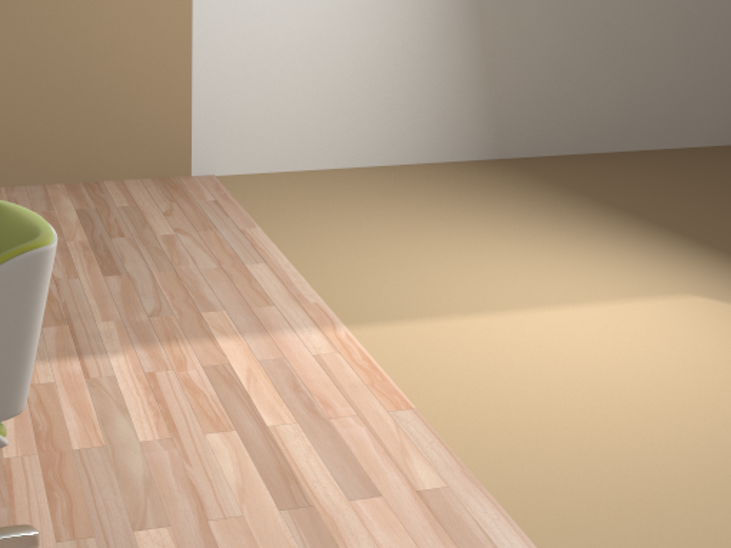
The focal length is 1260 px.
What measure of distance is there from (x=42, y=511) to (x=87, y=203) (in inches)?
96.6

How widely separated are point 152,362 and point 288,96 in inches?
88.8

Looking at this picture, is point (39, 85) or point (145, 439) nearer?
point (145, 439)

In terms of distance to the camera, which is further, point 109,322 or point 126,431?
point 109,322

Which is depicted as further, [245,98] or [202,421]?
[245,98]

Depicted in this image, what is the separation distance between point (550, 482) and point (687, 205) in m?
2.67

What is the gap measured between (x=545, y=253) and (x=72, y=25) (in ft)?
7.34

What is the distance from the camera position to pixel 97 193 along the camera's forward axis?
5430 mm

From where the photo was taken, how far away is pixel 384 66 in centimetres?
589

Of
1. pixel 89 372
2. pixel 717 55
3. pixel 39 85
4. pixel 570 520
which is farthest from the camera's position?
pixel 717 55

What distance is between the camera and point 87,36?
17.6ft

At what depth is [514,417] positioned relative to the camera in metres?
3.58

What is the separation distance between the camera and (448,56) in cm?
598

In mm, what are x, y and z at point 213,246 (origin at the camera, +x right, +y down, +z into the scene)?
(-577, -103, 4824)

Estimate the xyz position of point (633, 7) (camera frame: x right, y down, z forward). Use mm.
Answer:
(1342, -1322, 6238)

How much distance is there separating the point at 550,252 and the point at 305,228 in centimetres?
97

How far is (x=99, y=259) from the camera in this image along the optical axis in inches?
183

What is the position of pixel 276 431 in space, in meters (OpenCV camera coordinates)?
(-0.24, 0.41, 3.44)

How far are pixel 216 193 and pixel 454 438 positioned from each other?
7.73 feet

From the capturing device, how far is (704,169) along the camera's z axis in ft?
20.3

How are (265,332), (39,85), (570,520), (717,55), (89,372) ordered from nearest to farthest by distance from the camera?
(570,520) → (89,372) → (265,332) → (39,85) → (717,55)

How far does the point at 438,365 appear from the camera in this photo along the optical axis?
3883mm

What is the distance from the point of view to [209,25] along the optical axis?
554 cm
